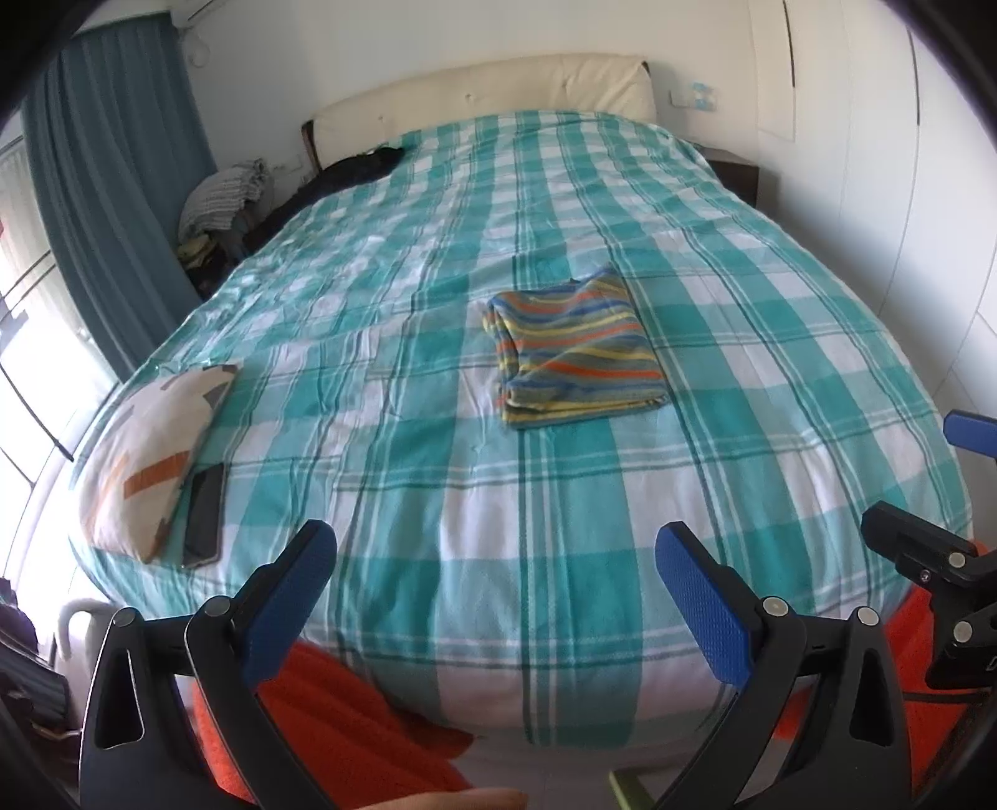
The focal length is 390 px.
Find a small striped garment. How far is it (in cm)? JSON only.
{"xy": [577, 352], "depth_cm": 42.1}
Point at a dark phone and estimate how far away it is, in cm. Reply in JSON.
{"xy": [204, 514], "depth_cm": 39.8}
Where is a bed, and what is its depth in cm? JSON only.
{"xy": [561, 530], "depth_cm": 32.1}
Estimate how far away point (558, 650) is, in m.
0.26
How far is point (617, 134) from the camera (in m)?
1.18
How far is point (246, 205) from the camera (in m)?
1.61
